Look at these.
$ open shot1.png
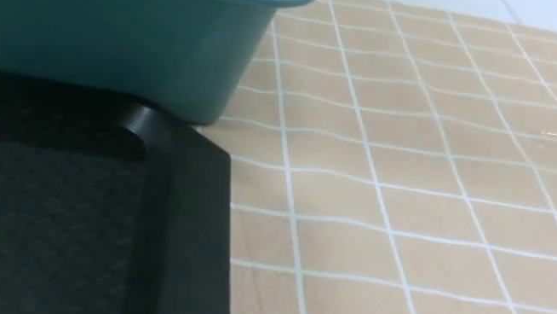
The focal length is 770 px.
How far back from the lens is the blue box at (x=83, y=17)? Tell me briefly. The depth is 41.0 cm.
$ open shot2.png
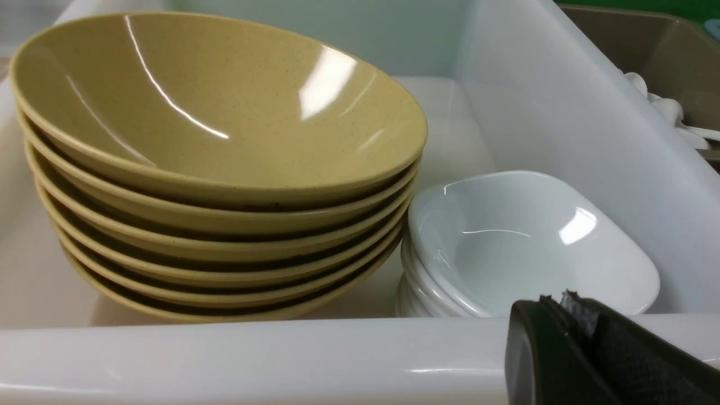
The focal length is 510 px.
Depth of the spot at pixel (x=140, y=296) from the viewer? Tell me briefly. I'd estimate 25.6 cm.
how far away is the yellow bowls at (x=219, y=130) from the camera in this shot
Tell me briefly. Depth: 36.9 cm.
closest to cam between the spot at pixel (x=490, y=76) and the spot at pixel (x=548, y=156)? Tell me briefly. It's the spot at pixel (x=548, y=156).
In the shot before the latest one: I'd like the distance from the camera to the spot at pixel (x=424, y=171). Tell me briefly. Looks like 49.5 cm.
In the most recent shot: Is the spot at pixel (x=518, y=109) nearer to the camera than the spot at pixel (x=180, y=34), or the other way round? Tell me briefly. Closer: the spot at pixel (x=180, y=34)
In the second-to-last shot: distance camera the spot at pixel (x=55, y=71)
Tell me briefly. 43.8 cm or so.
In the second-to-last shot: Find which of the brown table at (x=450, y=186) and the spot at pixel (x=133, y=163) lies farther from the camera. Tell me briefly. The brown table at (x=450, y=186) sits farther back.
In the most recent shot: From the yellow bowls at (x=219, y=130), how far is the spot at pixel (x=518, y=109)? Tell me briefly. Somewhere around 27.6 cm.
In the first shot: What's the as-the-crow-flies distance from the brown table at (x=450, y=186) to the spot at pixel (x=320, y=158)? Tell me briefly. I get 8.2 cm.
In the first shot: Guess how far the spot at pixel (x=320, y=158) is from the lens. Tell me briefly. I'd say 47.7 cm.
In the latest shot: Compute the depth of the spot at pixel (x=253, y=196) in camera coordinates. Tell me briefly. The camera is 20.7 cm from the spot at pixel (x=253, y=196).
